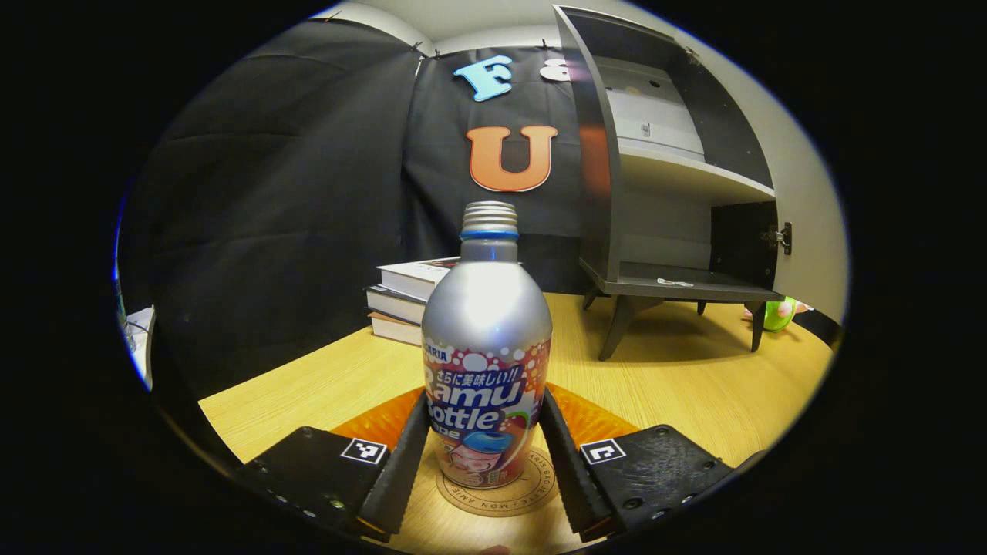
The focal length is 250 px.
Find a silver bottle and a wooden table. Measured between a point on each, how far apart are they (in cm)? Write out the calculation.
Silver bottle: pixel (486, 347), depth: about 8.6 cm
Wooden table: pixel (678, 370), depth: about 25.8 cm
Difference across the image: about 30.0 cm
Depth difference = 25.8 - 8.6 = 17.2 cm
Straight-line distance = sqrt(difference across the image^2 + depth difference^2) = sqrt(30.0^2 + 17.2^2) = 34.6 cm
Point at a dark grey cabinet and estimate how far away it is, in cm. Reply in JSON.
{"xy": [601, 154], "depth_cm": 27.0}
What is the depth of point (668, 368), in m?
0.271
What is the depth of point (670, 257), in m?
0.466
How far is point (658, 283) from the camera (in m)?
0.282
